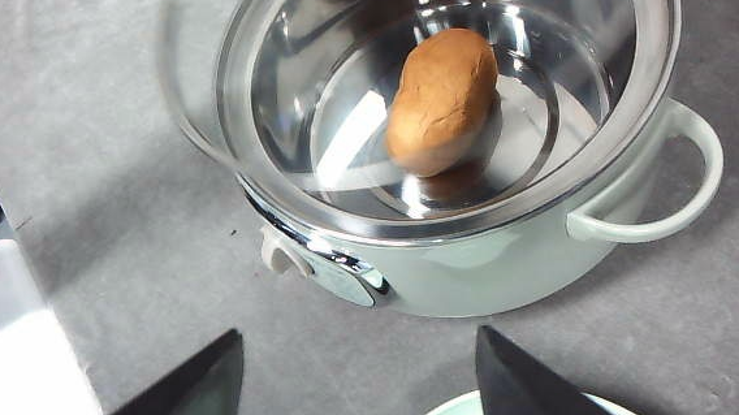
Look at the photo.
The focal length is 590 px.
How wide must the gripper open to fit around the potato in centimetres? 5.5 centimeters
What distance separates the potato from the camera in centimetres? 32.5 centimeters or so.
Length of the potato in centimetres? Approximately 8.8 centimeters.
